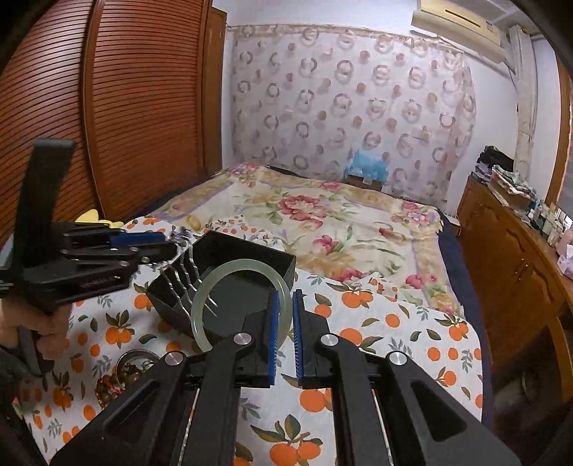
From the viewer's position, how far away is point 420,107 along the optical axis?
1.332m

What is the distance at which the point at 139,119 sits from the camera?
2.396ft

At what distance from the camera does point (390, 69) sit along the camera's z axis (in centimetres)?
126.1

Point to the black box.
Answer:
(252,254)

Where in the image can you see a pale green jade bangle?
[215, 287]

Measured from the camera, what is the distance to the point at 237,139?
2114mm

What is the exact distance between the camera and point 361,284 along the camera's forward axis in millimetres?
592

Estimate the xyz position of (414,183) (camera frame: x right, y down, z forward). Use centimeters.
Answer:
(115.3, -52.4, 169.1)

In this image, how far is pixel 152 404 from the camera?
45mm

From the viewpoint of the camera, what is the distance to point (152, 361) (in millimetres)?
184

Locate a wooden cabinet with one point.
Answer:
(519,258)

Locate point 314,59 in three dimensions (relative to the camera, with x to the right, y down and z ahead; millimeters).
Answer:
(251, -1592, 1431)

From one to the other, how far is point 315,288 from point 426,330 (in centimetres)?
16.7

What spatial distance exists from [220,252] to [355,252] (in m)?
0.627

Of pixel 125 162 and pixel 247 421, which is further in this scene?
pixel 125 162

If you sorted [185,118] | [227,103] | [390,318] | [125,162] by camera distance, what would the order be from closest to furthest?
1. [390,318]
2. [125,162]
3. [185,118]
4. [227,103]

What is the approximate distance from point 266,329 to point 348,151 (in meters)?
2.026

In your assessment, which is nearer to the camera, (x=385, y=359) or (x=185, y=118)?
(x=385, y=359)

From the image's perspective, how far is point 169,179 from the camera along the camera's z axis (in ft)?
3.474

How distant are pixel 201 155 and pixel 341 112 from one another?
4.064 ft
